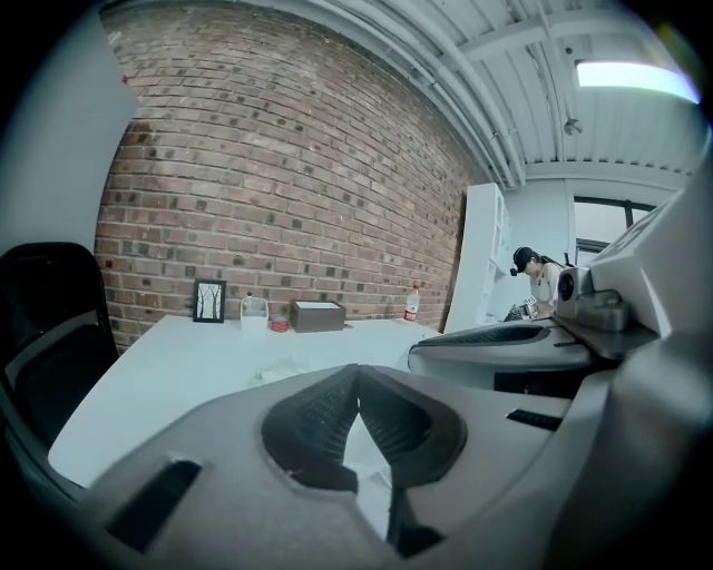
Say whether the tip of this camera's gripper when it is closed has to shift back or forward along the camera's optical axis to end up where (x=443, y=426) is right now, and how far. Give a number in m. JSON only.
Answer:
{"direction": "back", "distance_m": 0.069}

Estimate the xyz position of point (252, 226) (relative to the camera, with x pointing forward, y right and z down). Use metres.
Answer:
(0.545, -0.382, -0.207)

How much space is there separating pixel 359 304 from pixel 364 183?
617 mm

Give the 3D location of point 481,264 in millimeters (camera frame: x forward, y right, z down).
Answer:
(1130, 976, -143)

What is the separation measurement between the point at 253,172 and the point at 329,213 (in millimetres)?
345

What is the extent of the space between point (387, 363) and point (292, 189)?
719 mm

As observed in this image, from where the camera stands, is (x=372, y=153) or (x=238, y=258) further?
(x=372, y=153)

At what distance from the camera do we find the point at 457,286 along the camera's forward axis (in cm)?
127.7

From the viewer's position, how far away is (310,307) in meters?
0.600

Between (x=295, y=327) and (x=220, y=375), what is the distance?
321 millimetres

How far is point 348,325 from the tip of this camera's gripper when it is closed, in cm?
66.0

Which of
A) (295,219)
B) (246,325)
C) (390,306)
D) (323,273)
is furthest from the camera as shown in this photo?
(390,306)

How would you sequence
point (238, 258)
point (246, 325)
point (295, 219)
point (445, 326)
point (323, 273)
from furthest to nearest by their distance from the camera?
point (445, 326), point (323, 273), point (295, 219), point (238, 258), point (246, 325)

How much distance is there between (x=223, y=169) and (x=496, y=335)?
31.50 inches

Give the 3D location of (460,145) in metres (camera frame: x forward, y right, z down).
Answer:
(1.225, 1.030, -1.363)

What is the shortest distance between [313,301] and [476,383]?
0.709 meters

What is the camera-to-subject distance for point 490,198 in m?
1.070

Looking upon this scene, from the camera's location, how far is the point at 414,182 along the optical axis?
94.2 cm

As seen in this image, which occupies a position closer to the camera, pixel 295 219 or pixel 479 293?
pixel 295 219

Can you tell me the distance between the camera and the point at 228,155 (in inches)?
17.14

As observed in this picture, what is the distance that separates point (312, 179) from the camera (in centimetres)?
62.6

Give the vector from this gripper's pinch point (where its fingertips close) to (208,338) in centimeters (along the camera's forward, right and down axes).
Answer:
(28.0, -44.4, 11.4)

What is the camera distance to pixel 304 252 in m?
0.671

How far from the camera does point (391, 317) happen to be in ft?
3.358

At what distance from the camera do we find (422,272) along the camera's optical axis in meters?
1.115

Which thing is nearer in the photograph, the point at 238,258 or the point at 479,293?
the point at 238,258

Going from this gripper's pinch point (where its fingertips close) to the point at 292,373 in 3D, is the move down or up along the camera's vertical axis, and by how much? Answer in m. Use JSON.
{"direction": "down", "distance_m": 0.112}
